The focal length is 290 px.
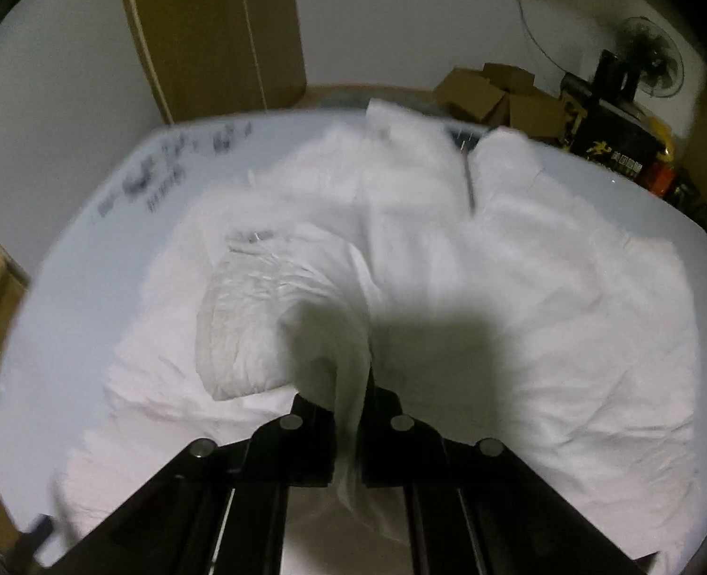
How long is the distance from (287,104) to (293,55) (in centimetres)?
29.8

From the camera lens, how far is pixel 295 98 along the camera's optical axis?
1256mm

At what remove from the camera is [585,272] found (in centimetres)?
19.2

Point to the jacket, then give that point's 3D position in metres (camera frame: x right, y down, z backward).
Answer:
(488,263), at (0.103, -0.018, -0.204)

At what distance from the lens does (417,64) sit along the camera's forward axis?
115.4 centimetres

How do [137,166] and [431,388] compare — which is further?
[137,166]

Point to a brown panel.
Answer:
(219, 41)

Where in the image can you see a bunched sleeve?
[247,320]

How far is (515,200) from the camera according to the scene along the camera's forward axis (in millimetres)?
235

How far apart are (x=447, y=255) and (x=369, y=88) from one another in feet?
5.086

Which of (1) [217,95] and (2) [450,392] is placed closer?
(2) [450,392]

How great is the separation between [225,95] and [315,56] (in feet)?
2.694

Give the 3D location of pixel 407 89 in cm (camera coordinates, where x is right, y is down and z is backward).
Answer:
(30.0, -108.1, -129.5)

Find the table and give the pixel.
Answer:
(63, 273)

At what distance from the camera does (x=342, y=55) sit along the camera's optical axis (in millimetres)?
1189

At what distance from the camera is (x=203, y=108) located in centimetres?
65.7

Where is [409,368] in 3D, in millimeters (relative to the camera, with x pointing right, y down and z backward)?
(34, 48, -165)

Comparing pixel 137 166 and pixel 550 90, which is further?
pixel 550 90

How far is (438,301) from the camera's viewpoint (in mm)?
187

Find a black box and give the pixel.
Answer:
[606,136]

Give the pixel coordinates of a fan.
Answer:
(653, 60)

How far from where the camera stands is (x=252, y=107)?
917mm

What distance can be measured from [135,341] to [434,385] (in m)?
0.229
